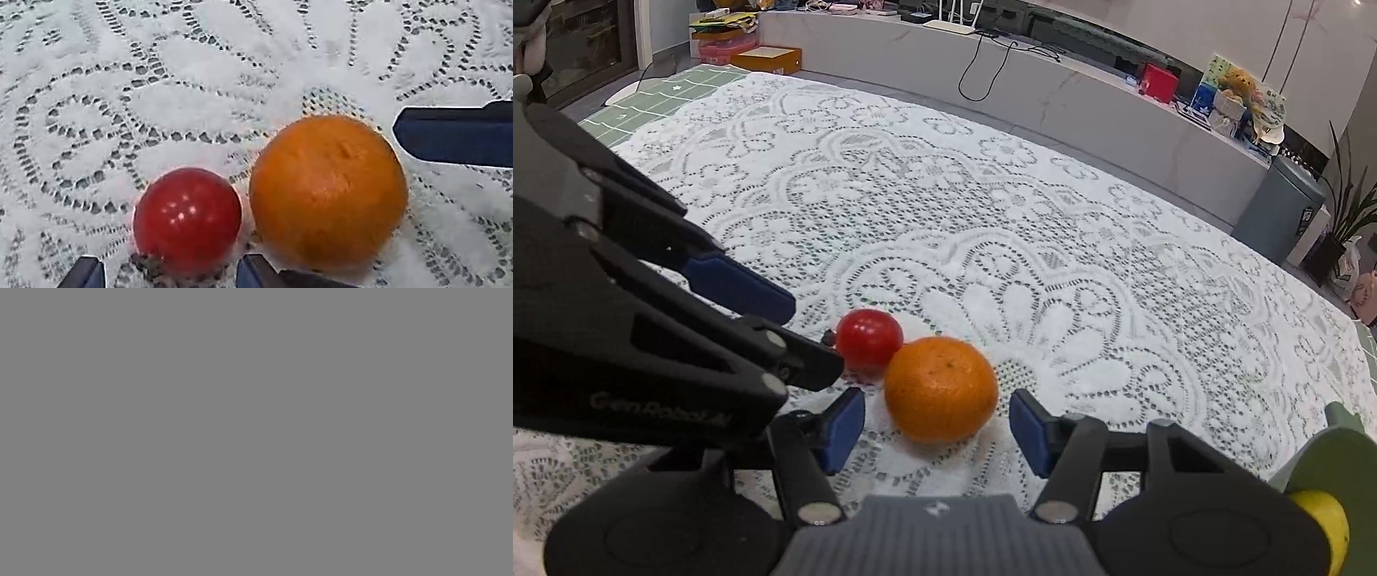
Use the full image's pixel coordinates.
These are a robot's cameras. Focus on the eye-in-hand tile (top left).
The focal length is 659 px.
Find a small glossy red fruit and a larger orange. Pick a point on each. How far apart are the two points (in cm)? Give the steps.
Small glossy red fruit: at (186, 220), depth: about 18.1 cm
Larger orange: at (327, 192), depth: about 17.7 cm
Difference across the image: about 4.0 cm
Depth difference = 18.1 - 17.7 = 0.4 cm
Straight-line distance = sqrt(difference across the image^2 + depth difference^2) = sqrt(4.0^2 + 0.4^2) = 4.0 cm
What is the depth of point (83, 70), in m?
0.241
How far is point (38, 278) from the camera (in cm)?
18.9
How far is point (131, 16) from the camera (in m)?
0.259
